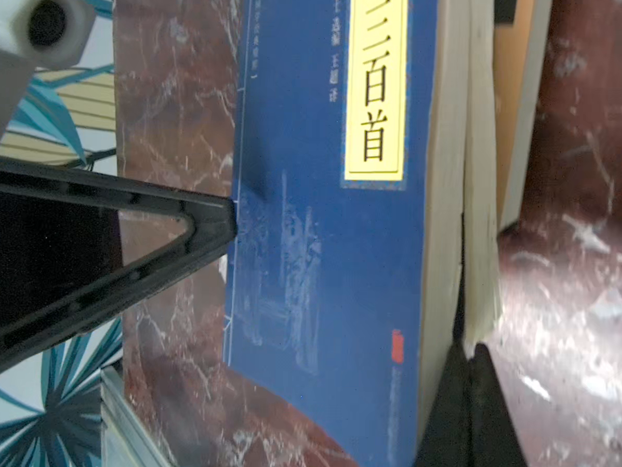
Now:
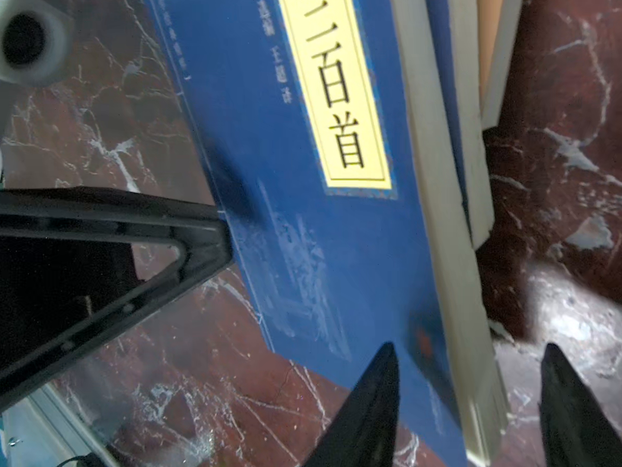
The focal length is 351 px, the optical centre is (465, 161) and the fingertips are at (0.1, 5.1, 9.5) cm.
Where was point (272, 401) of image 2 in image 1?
[336, 450]
